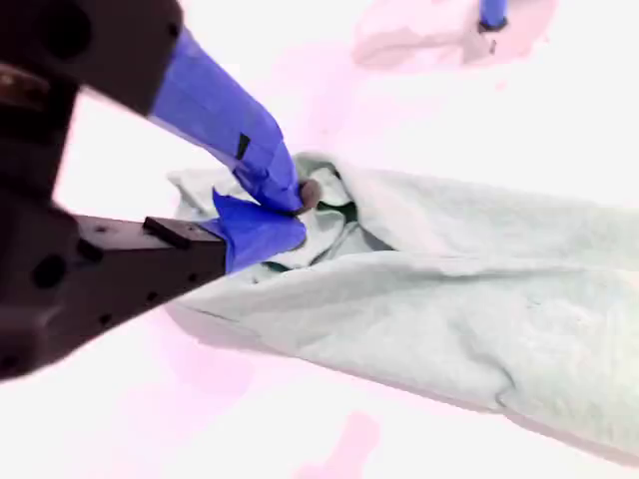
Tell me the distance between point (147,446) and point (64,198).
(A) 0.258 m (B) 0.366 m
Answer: A
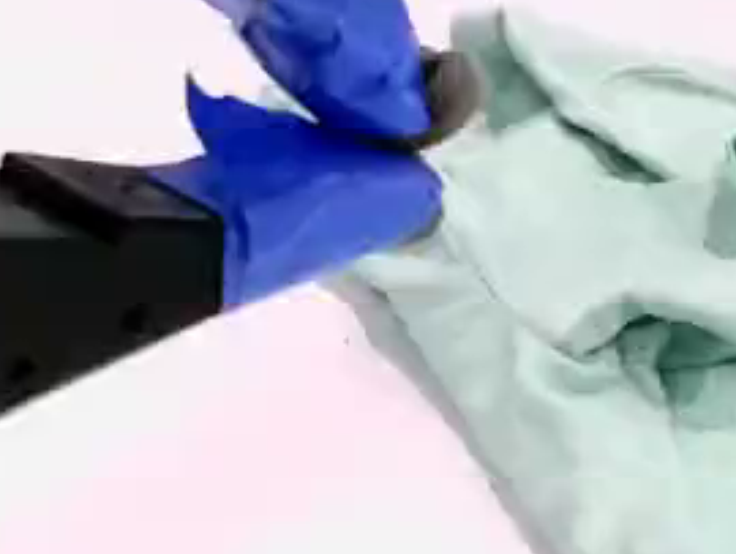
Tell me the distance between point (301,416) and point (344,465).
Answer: 0.016 m
